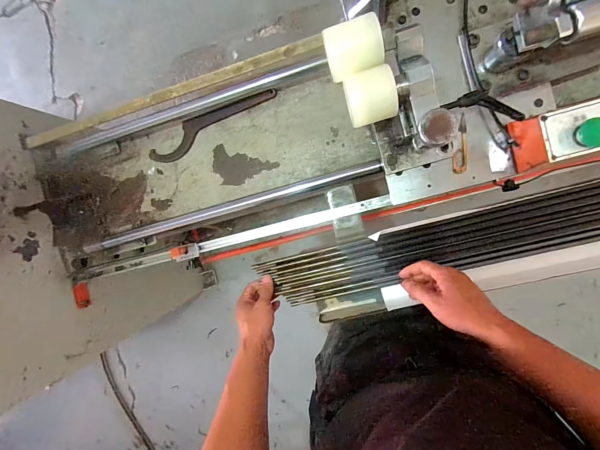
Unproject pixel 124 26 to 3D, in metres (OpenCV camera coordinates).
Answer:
(-0.769, -0.871, 1.353)

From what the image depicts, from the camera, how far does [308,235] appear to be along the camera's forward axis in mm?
1294

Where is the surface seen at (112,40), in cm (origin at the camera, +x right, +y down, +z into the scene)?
(-82.6, -81.2, 136.0)

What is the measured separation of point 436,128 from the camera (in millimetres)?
387

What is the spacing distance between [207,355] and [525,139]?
1.476 m

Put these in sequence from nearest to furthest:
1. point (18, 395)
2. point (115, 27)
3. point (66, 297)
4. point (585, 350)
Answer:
point (18, 395) < point (66, 297) < point (585, 350) < point (115, 27)

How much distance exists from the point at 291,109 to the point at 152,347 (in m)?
1.374

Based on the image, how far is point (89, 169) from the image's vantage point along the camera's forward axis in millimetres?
722

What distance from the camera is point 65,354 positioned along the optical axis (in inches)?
27.24

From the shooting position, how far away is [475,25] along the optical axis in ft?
1.710

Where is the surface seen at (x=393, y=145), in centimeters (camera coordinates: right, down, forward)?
(16.8, -14.3, 55.3)

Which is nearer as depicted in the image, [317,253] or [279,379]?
[317,253]

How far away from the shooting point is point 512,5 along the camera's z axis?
0.502 meters

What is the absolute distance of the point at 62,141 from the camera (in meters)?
0.707

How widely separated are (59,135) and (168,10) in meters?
0.981

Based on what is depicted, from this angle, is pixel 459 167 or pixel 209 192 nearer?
pixel 459 167

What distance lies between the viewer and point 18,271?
2.175 ft

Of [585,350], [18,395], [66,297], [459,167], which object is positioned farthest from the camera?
[585,350]

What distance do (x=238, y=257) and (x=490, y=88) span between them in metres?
1.141

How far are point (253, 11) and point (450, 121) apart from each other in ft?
4.314

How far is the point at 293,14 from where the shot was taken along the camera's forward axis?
1.335 metres

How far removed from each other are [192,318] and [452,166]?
1289 millimetres

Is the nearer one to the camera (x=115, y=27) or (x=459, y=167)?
(x=459, y=167)
